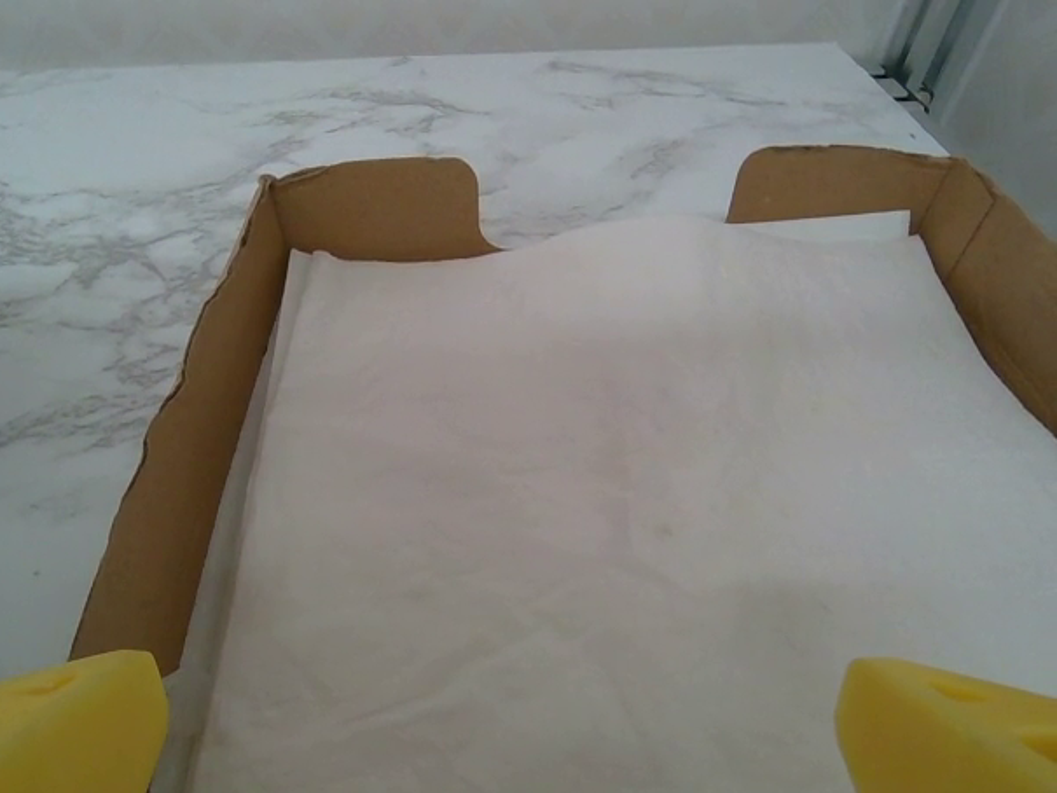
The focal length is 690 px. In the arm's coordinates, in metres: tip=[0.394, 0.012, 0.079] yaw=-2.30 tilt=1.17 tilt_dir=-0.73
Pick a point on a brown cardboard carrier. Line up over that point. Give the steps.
Brown cardboard carrier: at (390, 210)
Spot straight below the gripper: (501, 770)
Gap right in the image ≈ -0.034 m
Gap up in the image ≈ 0.149 m
Image right, in the arm's axes = (cos(yaw), sin(yaw)) = (cos(-2.30), sin(-2.30)) = (-0.666, -0.746)
Image up, in the arm's axes = (-sin(yaw), cos(yaw)) = (0.746, -0.666)
Move = gap right · image right + gap up · image up = -0.034 · (-0.666, -0.746) + 0.149 · (0.746, -0.666) = (0.134, -0.074) m
New position = tip + move = (0.394, 0.012) + (0.134, -0.074) = (0.528, -0.062) m
Distance to move = √(0.134² + (-0.074)²) = 0.153 m
Lined up before moving (within 0.02 m)? 0.153 ≥ 0.02, so no
